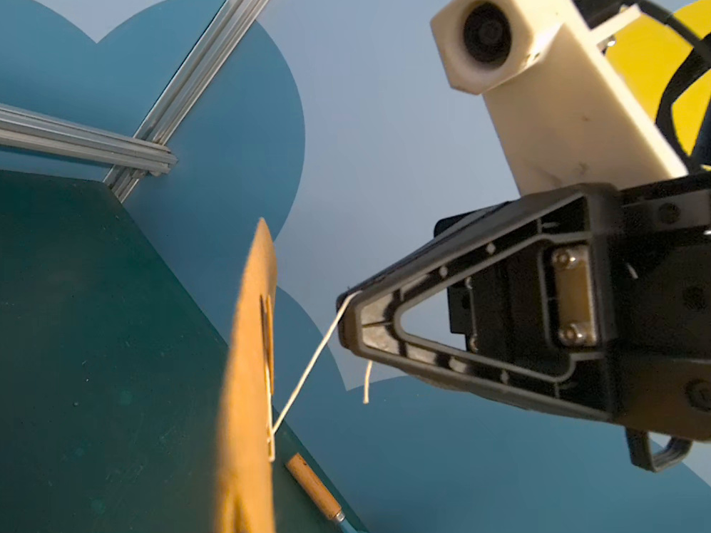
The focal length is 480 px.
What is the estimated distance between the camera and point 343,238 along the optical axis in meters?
0.658

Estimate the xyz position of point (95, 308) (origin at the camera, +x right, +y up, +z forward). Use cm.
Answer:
(-28.4, -4.5, 47.1)

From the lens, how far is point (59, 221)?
514 millimetres

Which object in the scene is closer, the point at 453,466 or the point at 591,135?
the point at 591,135

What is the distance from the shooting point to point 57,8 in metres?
0.431

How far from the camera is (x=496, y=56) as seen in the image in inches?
7.14

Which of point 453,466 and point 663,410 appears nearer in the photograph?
point 663,410

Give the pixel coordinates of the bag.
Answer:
(249, 380)

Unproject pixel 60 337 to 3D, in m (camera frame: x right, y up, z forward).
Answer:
(-0.283, -0.065, 0.407)

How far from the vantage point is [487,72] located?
0.605 feet

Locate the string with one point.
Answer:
(309, 368)

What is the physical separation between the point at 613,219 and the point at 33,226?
53.2 centimetres

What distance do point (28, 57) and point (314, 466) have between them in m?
0.580

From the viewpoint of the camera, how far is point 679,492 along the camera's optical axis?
61.3 cm

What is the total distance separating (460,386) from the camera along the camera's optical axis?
16.6 centimetres

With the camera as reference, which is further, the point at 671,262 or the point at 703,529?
the point at 703,529

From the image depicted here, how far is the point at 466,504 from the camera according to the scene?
2.151ft

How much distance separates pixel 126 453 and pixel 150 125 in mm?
458

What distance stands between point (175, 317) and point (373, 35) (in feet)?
1.381
